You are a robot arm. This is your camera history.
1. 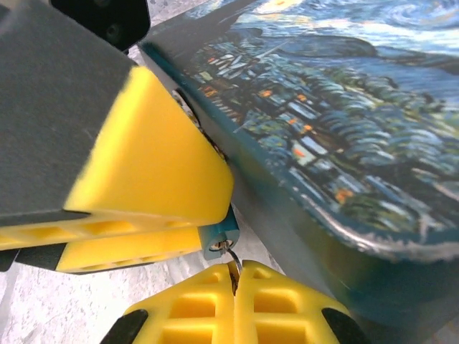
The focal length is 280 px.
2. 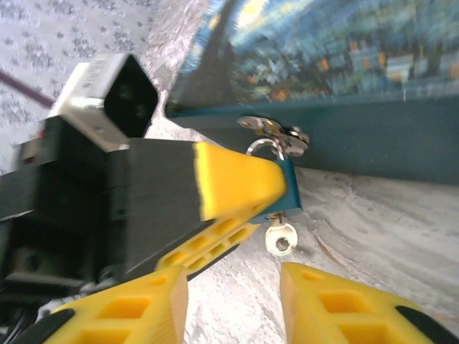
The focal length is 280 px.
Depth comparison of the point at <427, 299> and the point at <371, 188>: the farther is the point at <371, 188>.
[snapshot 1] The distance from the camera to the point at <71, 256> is eleven centimetres.
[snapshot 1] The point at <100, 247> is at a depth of eleven centimetres.
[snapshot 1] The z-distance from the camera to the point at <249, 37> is twelve centimetres.
